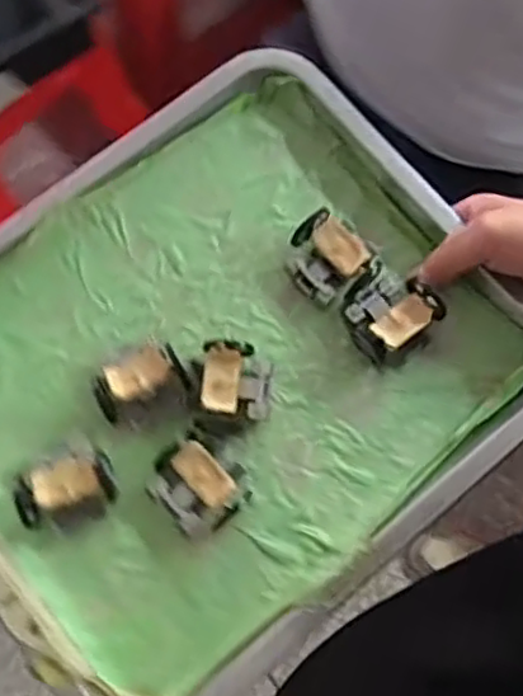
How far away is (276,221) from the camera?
0.461 metres

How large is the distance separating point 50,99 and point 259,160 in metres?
0.865

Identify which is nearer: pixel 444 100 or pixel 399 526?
pixel 399 526

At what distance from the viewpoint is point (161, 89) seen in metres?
1.377

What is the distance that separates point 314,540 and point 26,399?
0.171 metres

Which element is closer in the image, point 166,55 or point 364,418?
point 364,418

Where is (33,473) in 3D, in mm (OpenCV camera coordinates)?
(-114, 63, 401)

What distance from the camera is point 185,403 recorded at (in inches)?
16.80

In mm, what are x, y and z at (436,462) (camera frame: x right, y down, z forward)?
(91, 60, 422)

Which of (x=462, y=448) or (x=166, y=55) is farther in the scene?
(x=166, y=55)

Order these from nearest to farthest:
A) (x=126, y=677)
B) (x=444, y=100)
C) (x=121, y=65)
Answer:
(x=126, y=677), (x=444, y=100), (x=121, y=65)

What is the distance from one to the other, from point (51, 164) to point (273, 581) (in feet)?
4.318

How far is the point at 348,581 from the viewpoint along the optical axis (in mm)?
395

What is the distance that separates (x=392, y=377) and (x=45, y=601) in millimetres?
214

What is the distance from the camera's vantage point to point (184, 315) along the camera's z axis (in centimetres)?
44.6

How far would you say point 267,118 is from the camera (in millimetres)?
474

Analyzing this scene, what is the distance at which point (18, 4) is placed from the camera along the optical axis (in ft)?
3.380

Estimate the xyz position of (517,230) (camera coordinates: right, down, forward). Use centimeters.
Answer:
(12.9, -5.9, 41.0)

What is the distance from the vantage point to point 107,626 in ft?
1.304

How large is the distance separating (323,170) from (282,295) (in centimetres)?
7.9

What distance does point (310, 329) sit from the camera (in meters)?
0.448

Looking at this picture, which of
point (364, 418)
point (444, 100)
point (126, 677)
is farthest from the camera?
point (444, 100)

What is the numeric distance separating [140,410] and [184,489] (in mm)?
48
